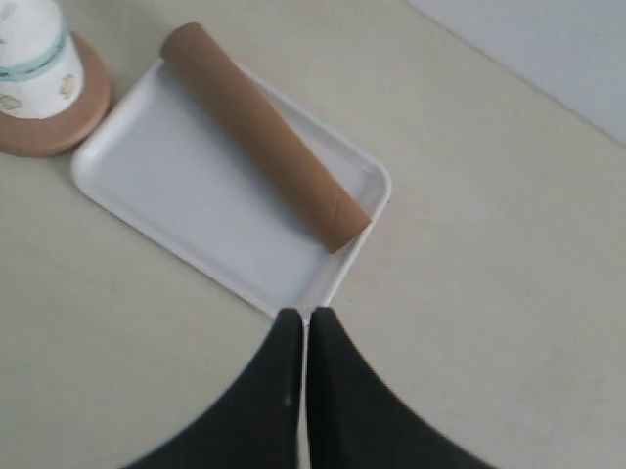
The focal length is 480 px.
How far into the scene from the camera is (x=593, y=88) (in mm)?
569

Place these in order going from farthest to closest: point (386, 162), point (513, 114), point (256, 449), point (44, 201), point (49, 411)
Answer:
point (513, 114) > point (386, 162) > point (44, 201) > point (49, 411) > point (256, 449)

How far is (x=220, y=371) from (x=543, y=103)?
49.8 centimetres

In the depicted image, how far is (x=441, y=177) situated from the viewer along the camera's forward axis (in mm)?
539

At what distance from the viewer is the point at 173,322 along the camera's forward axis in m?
0.43

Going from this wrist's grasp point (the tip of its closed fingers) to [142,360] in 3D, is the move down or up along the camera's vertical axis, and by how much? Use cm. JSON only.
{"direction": "down", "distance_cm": 9.2}

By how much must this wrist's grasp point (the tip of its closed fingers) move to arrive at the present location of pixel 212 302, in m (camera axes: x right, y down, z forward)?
(-0.089, 0.048, 0.319)

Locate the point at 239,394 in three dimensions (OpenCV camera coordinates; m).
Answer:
(-0.012, 0.029, 0.078)

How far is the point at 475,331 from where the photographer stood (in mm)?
493

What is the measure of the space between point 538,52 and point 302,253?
0.37 meters

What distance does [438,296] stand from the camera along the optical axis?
49.5 cm

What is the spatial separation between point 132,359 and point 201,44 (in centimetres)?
28.7

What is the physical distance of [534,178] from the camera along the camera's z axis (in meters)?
0.57

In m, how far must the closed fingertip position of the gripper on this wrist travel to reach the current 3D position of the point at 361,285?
0.36

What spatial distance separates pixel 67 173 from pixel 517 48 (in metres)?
0.51

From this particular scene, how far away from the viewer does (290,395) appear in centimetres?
7.9

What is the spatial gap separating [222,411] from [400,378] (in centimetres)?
41.9

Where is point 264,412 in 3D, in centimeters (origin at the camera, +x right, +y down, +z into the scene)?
(-0.7, 3.0, 7.3)

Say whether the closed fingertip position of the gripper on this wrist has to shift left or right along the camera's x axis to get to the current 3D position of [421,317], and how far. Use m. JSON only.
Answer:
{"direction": "right", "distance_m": 0.110}

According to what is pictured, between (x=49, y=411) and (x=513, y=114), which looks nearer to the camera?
(x=49, y=411)

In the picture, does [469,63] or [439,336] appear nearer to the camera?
[439,336]

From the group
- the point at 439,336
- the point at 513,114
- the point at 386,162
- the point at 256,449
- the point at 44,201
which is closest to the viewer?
the point at 256,449

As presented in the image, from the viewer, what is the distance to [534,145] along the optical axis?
0.58m

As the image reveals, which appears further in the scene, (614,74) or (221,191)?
(614,74)

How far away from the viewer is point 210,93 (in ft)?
1.47

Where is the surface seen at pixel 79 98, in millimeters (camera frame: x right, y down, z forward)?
(-209, -105, 439)

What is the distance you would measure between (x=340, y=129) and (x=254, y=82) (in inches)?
4.10
